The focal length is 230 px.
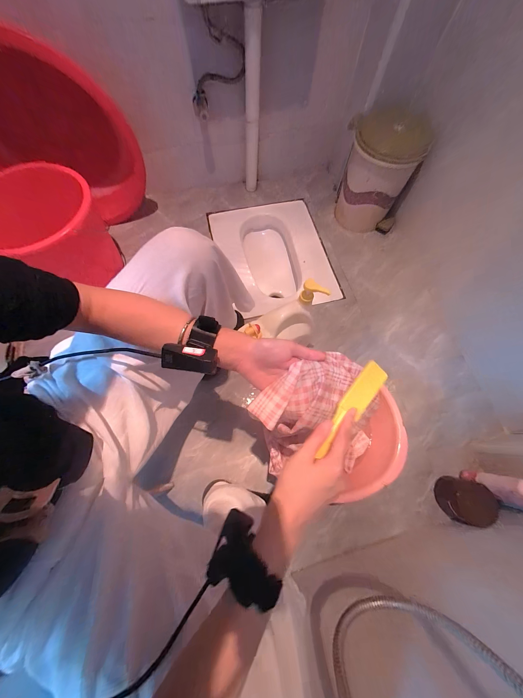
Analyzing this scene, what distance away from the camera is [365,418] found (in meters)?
0.424

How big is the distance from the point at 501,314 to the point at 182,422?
1133 millimetres

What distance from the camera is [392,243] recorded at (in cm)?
98.4

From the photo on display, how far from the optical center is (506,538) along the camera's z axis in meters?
0.533

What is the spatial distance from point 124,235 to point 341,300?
0.937m

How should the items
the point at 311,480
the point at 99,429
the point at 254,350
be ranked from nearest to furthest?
the point at 311,480
the point at 254,350
the point at 99,429

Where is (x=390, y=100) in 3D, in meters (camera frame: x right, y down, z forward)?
(0.440, -0.845, 0.794)

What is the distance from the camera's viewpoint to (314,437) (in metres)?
0.302

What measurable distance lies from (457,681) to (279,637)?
0.793ft

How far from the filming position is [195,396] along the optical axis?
754 mm

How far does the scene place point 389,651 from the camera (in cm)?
35.9

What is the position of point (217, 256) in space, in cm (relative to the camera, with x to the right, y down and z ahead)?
(-7.2, -15.2, 38.4)

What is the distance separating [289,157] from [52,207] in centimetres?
90.9

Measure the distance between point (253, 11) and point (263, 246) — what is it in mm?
612

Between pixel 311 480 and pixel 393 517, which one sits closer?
pixel 311 480

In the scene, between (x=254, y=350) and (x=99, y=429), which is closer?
(x=254, y=350)

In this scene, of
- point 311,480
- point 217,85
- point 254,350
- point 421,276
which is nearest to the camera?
point 311,480

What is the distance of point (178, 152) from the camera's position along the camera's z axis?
96.1cm

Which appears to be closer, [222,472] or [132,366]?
[132,366]

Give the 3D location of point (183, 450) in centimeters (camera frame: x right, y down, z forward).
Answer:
(-23.1, 30.0, 69.3)

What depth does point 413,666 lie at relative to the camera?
1.094ft

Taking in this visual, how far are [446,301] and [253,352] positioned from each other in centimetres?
92.6

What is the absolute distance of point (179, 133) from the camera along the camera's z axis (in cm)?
90.0
